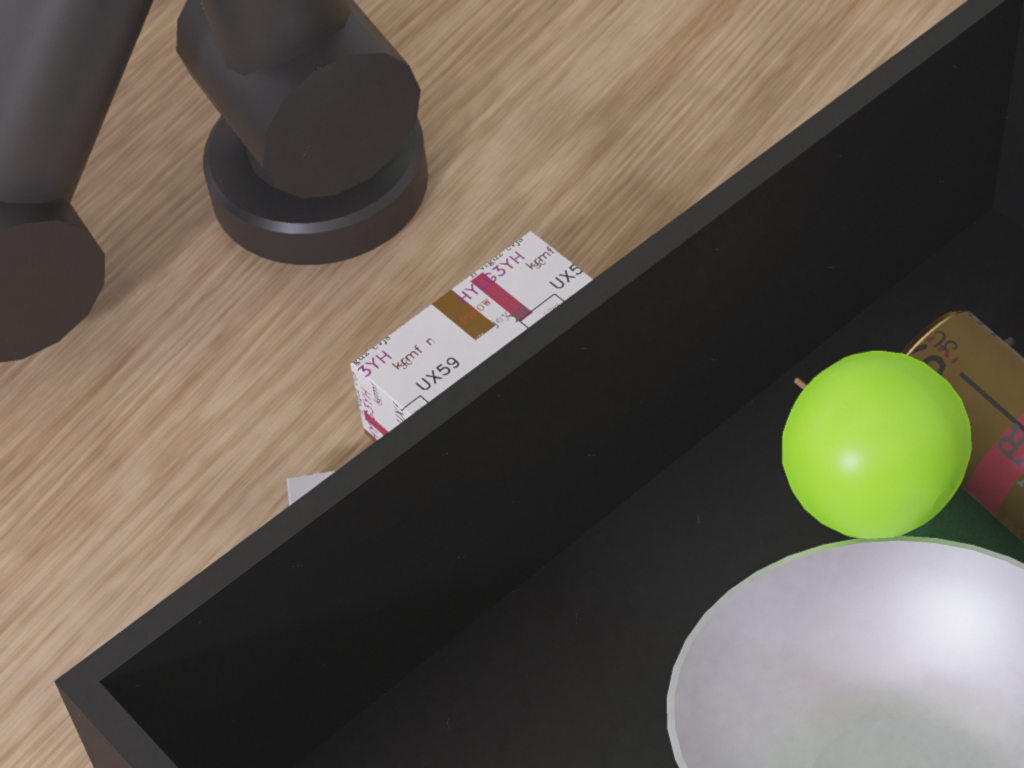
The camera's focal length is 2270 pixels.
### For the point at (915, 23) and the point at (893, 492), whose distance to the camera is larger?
The point at (915, 23).

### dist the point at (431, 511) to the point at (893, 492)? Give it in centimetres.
~21.3 cm.

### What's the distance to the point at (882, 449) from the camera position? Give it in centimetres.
~95.0 cm.

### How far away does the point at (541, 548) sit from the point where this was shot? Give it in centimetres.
~113.4 cm.

